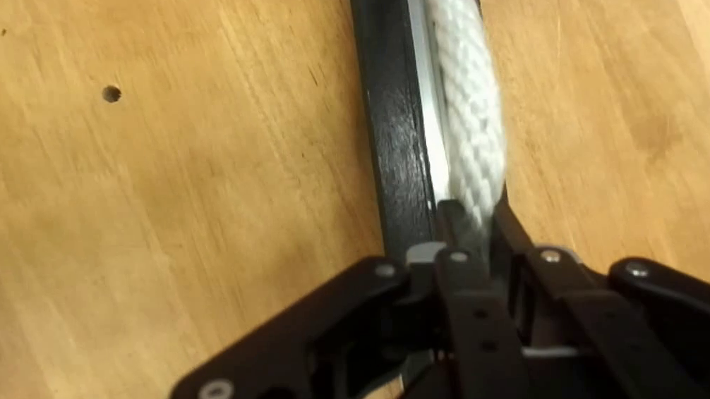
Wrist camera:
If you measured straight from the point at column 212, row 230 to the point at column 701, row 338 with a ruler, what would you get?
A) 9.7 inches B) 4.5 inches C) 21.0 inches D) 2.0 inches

A) 9.7 inches

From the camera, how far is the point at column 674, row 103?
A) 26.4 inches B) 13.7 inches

B) 13.7 inches

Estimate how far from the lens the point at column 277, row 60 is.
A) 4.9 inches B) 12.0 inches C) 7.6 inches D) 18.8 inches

B) 12.0 inches

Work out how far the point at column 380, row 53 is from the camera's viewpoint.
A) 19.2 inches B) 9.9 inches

B) 9.9 inches

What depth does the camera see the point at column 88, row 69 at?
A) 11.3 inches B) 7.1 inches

A) 11.3 inches

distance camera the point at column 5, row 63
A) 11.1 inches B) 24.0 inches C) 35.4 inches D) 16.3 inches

A) 11.1 inches

